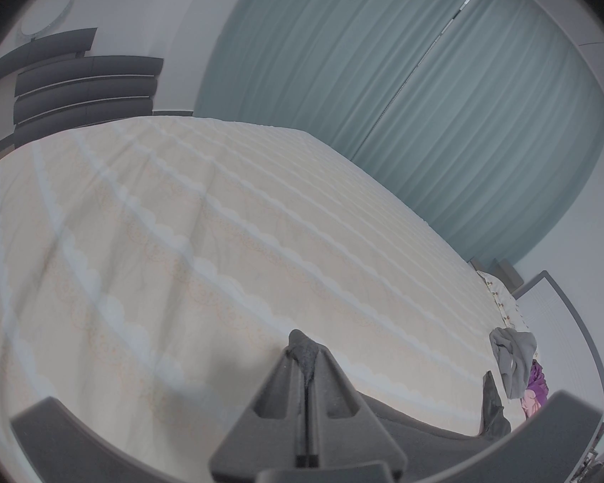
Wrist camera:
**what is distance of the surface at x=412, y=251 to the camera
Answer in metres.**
0.440 metres.

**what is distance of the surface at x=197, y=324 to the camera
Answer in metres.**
0.112 metres.

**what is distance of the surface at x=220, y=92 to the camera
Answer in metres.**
1.413 metres.

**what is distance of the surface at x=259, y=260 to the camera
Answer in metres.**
0.181 metres.

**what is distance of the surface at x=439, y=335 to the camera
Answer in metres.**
0.241 metres.

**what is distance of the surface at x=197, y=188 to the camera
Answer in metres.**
0.212 metres.

